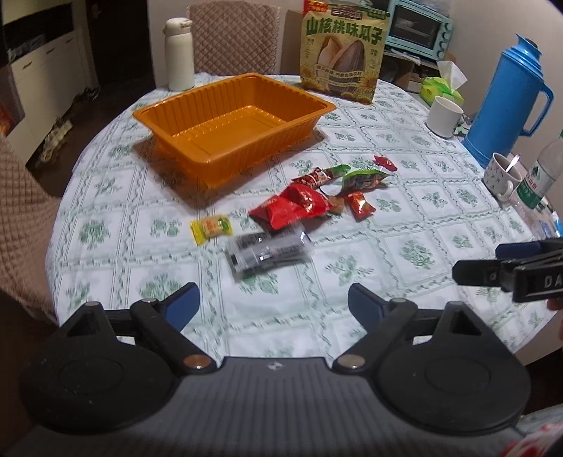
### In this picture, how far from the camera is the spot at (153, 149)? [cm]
38.9 centimetres

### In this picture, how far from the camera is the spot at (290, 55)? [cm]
116.8 centimetres

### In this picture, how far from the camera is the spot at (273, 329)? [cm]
23.0 centimetres

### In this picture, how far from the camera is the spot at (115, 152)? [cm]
38.1 centimetres

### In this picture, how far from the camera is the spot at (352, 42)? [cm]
46.0 centimetres

